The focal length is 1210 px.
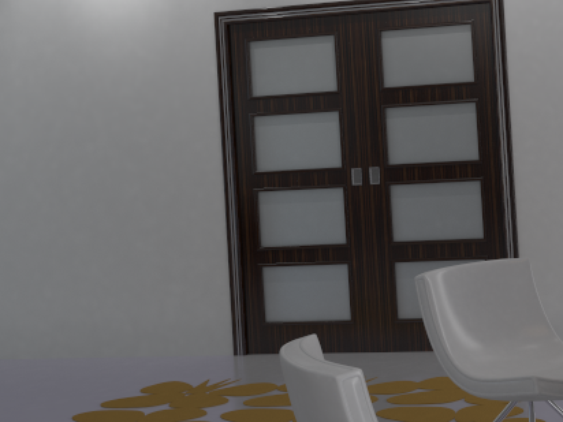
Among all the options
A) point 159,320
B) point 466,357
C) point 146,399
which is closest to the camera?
point 466,357

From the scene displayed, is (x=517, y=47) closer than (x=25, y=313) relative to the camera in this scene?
Yes

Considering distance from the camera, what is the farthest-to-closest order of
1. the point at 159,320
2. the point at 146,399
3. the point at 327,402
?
1. the point at 159,320
2. the point at 146,399
3. the point at 327,402

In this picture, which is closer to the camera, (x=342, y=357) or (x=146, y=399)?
(x=146, y=399)

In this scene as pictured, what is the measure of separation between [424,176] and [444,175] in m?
0.12

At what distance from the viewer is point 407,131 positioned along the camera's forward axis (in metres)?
6.99

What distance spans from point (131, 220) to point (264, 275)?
90cm

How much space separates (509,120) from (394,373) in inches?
60.7

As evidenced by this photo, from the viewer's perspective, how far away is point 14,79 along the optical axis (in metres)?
7.83

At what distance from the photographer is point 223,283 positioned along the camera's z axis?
7.43 meters

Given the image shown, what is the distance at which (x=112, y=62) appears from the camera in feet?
24.9

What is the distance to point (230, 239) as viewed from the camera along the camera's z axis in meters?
7.38

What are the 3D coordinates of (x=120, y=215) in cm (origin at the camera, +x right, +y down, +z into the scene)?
(-97, 2, 764)

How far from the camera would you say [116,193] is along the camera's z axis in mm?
7637

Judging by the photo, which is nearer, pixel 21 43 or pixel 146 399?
pixel 146 399

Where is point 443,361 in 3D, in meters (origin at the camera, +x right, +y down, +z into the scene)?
(0.53, 0.49, 3.96)

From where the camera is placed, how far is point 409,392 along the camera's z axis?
5.99 metres

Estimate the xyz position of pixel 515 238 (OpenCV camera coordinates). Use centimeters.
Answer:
(132, 16, 677)

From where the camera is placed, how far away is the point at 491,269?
4233 millimetres

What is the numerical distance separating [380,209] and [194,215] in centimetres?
116

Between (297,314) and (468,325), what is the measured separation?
128 inches

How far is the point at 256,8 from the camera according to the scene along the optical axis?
7.22m

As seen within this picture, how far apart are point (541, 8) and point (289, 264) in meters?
2.12
